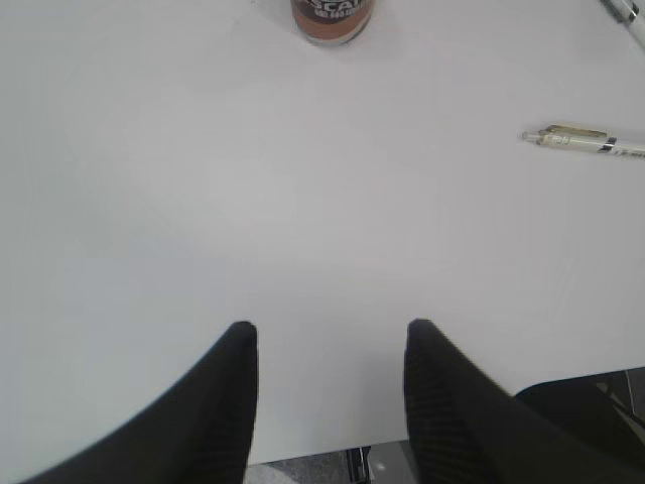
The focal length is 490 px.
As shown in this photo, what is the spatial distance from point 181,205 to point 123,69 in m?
0.107

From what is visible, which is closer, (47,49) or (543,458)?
(543,458)

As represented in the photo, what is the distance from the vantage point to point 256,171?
1.171ft

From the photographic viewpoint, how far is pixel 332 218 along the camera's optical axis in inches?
14.01

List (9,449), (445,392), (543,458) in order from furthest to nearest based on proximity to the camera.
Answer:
(9,449), (445,392), (543,458)

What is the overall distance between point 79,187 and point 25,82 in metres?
0.086

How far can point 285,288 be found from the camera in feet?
1.157

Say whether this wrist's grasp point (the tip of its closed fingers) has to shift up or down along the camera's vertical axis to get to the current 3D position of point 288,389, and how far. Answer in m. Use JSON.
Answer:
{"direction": "down", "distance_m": 0.083}

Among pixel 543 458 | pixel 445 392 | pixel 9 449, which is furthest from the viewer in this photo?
pixel 9 449

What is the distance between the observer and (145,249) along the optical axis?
35.3 cm

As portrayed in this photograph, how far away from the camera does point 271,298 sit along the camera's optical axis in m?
0.352

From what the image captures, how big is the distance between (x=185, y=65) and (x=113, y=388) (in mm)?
235

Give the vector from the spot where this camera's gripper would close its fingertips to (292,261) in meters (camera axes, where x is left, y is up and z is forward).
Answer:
(0.024, 0.006, 0.233)

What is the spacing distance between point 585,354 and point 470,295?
0.090 metres

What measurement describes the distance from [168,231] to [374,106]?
0.567 ft

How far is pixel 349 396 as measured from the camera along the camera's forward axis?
349 mm

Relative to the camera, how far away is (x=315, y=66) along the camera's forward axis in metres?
0.361

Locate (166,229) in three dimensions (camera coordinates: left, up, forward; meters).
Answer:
(0.112, -0.003, 0.354)

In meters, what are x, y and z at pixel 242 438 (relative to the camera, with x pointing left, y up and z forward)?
(0.017, -0.043, 0.102)

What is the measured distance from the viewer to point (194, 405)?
0.081 metres

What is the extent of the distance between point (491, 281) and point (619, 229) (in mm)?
99

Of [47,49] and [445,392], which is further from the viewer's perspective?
[47,49]

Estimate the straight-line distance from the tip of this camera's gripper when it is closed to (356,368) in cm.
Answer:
24.1

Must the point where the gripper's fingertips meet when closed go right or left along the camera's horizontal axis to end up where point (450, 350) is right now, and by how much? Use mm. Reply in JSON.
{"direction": "right", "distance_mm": 24}

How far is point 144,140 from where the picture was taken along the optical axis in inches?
14.07

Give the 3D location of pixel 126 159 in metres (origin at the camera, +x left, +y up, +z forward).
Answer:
(0.141, 0.047, 0.357)

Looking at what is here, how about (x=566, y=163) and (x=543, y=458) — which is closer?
(x=543, y=458)
